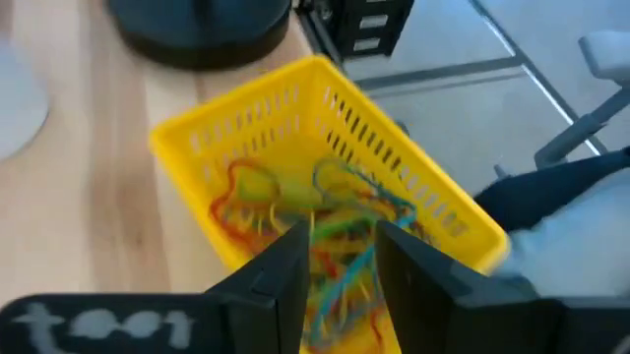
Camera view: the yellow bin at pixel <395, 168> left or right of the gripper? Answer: right
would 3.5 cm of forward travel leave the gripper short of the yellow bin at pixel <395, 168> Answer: yes
